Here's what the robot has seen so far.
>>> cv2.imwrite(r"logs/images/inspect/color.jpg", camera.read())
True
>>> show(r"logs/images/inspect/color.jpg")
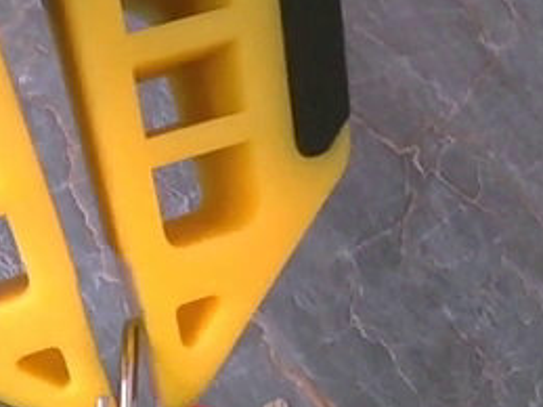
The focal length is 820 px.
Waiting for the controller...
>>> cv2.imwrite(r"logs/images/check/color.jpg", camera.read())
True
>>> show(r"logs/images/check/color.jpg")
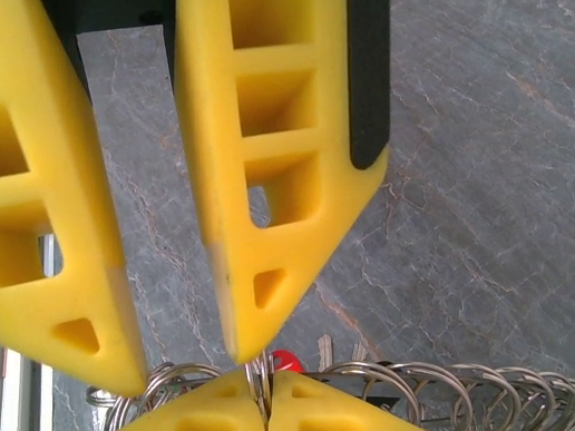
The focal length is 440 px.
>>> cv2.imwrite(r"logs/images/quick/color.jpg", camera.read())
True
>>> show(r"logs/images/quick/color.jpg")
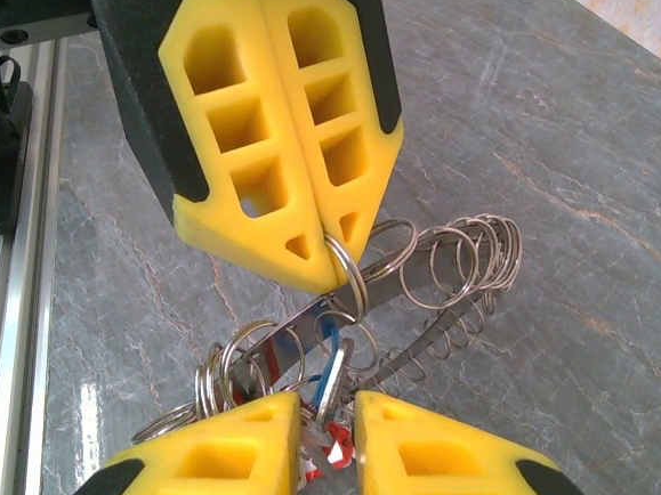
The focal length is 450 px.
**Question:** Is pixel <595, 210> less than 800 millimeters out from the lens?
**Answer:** yes

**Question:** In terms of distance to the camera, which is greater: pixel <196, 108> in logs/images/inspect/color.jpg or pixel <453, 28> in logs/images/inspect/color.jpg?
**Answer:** Pixel <453, 28> in logs/images/inspect/color.jpg is more distant.

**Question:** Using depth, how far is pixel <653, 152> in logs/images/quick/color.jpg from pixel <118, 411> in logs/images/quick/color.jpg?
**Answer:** roughly 519 millimeters

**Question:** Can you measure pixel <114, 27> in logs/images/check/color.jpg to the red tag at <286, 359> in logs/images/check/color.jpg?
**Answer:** Straight line: 199 millimeters.

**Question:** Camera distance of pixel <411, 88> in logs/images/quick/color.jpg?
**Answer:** The depth is 487 millimeters.

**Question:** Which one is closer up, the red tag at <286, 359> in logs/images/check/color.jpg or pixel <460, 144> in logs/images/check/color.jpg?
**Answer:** The red tag at <286, 359> in logs/images/check/color.jpg is nearer.

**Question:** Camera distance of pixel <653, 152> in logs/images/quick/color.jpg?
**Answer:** It's roughly 442 millimeters from the lens.

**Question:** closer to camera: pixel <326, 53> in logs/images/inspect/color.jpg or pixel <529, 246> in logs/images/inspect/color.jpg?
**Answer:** That would be pixel <326, 53> in logs/images/inspect/color.jpg.

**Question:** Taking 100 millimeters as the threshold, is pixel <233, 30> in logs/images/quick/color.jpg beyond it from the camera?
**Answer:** no

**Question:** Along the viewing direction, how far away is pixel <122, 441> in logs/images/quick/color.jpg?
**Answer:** Looks like 249 millimeters.

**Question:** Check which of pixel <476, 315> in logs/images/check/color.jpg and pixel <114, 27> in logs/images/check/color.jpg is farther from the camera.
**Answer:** Pixel <476, 315> in logs/images/check/color.jpg lies farther out.

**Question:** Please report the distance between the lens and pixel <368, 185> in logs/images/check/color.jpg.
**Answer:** Approximately 66 millimeters.

